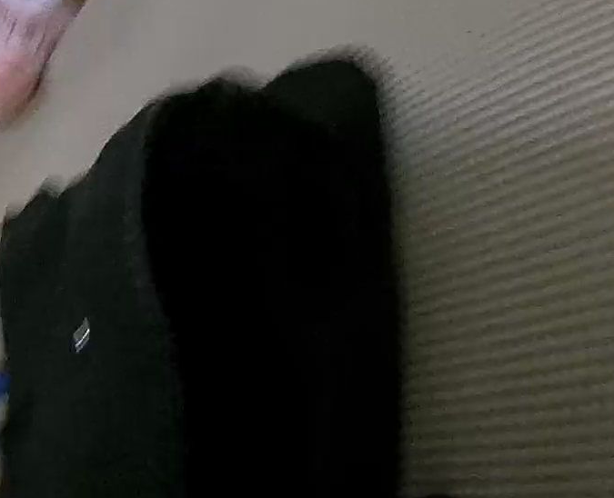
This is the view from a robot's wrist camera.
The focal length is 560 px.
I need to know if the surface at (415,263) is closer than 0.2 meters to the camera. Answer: Yes.
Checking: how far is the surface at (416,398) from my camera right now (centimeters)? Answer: Approximately 11.8 centimeters.
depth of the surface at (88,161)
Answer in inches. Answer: Approximately 12.6 inches.
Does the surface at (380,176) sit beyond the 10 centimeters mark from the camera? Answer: Yes.
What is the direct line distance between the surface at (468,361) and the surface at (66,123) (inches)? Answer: Approximately 14.3 inches.
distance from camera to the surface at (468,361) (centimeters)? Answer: Approximately 11.1 centimeters.
